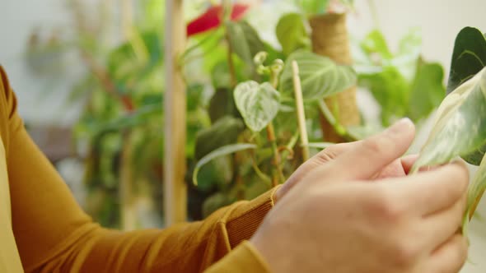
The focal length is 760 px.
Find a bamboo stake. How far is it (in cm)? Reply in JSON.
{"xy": [301, 110], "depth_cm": 98.5}
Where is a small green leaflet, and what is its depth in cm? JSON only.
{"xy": [316, 76], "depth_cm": 103.2}
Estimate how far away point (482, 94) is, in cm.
66.7
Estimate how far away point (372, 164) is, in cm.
65.4
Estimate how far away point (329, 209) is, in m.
0.632
